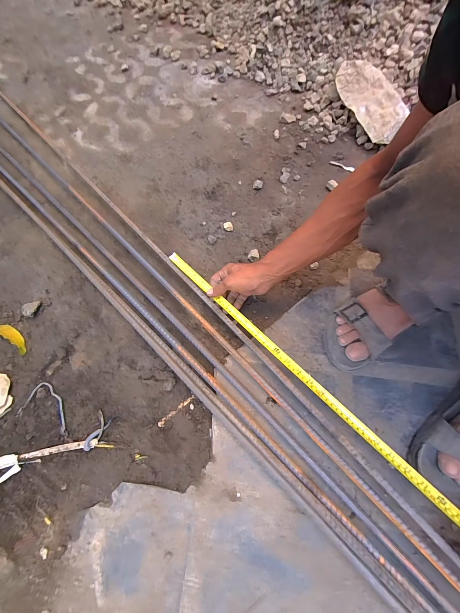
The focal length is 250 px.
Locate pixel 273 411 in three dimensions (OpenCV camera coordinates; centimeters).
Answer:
(7.7, 18.7, 43.9)

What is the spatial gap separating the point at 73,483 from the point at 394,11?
135.5 cm

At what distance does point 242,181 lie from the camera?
0.682 metres

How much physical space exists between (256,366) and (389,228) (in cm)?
34.7

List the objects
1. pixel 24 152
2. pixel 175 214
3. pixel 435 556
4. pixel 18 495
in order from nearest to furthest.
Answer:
pixel 435 556 → pixel 18 495 → pixel 175 214 → pixel 24 152

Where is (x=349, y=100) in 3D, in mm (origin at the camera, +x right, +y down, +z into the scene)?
(336, -579, 689)

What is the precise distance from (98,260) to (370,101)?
846 mm

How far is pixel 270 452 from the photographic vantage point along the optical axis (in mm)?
403

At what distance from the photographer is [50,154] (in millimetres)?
709

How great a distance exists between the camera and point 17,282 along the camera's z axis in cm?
58.7

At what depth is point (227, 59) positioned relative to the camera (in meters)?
0.841

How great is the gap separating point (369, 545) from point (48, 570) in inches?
18.34

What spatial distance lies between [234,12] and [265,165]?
672 millimetres

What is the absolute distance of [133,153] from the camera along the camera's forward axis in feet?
2.398

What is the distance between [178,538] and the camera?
0.379 meters

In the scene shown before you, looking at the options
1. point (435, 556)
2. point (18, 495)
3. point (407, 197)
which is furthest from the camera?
point (18, 495)

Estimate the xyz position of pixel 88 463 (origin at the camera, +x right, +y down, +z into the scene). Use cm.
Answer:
(-24.1, 26.7, 41.7)

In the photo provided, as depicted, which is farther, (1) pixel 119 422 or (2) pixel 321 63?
(2) pixel 321 63

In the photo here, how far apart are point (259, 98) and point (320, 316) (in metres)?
0.751

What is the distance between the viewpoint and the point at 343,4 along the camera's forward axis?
2.351ft

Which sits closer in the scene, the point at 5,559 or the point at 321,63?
the point at 5,559

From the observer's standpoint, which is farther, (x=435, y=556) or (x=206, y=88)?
(x=206, y=88)

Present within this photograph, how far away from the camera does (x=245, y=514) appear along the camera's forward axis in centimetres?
38.7
